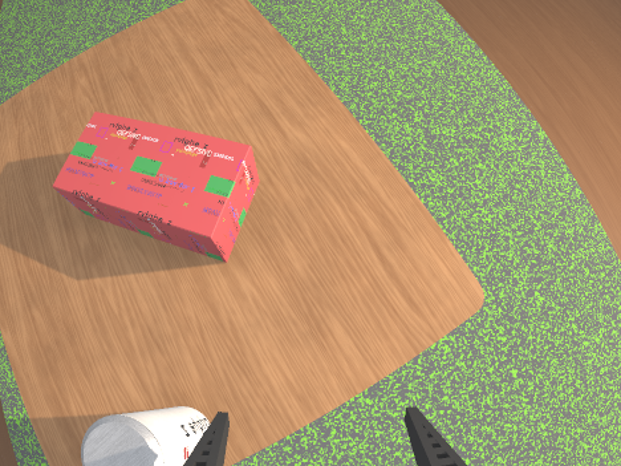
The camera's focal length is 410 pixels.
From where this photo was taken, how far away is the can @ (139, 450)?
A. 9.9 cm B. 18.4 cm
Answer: B. 18.4 cm
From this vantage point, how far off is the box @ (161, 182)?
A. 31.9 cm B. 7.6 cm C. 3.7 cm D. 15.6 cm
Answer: A. 31.9 cm
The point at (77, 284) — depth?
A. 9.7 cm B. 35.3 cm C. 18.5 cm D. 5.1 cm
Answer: B. 35.3 cm
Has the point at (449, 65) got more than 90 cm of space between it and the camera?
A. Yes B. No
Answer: B. No
